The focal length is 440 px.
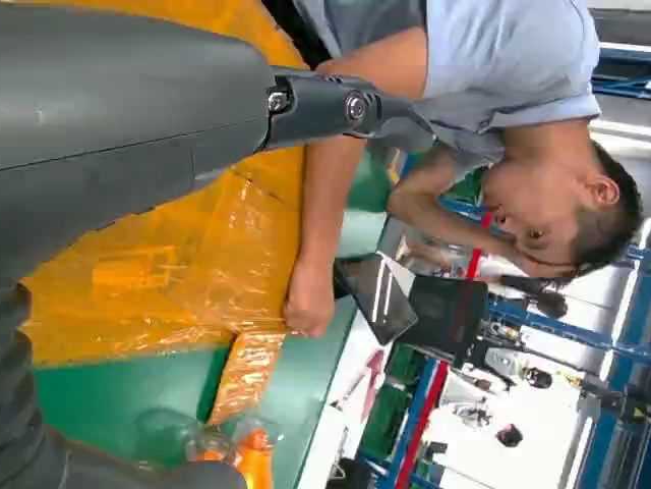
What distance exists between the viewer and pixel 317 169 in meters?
0.51

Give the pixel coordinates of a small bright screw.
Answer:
(356, 105)

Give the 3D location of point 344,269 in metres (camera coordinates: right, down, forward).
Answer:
(0.030, 0.041, 0.717)

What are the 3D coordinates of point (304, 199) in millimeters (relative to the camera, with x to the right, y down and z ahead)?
(-26, -55, 535)

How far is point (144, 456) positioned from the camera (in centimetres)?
41.2

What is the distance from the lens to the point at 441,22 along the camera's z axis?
443 millimetres

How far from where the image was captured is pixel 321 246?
55.3cm

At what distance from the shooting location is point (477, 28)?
445 mm

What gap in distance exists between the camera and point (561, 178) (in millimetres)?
581

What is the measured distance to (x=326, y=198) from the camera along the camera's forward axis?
52.5 centimetres

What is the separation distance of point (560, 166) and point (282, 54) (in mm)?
401

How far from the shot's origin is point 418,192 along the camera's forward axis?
0.84 m
